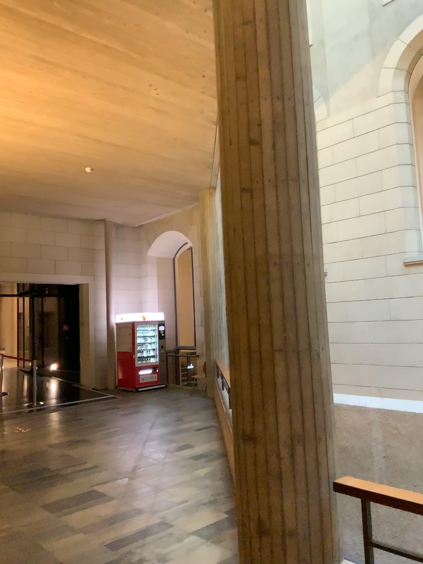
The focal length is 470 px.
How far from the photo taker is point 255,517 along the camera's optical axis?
7.52ft

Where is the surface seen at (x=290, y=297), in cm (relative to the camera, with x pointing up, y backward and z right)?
(-11, -232, 40)

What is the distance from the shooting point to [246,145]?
2.44 m

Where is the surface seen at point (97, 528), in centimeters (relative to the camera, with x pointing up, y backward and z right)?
(-211, -391, -95)

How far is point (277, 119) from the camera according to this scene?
7.90 ft

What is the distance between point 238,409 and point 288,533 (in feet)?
1.99

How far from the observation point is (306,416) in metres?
2.28

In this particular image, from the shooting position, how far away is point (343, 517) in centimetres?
250

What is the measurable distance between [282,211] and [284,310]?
19.6 inches

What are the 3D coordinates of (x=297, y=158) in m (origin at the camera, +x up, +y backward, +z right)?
(0.60, -2.41, 0.45)

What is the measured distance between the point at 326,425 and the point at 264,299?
0.69 meters

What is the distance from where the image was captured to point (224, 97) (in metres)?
2.58

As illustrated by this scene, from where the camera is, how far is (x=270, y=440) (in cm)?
227

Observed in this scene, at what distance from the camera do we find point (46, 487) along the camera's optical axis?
4832mm

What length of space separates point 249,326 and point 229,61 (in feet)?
4.71

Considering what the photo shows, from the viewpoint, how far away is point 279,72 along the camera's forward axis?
8.02ft

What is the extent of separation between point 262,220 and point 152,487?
348cm
